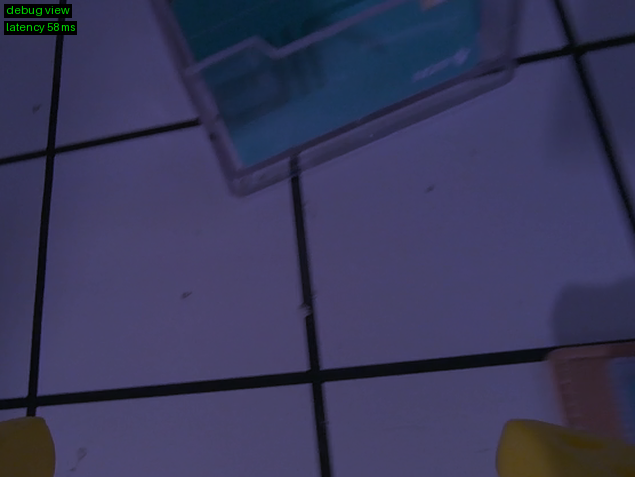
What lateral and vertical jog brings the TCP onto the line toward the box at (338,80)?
Move the gripper 2.0 cm right and 6.5 cm up.
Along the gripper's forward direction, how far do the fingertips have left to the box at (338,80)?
Around 8.5 cm to go.
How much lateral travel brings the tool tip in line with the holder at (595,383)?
8.8 cm right, more or less.
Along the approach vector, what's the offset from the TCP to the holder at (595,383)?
Still 2.8 cm.
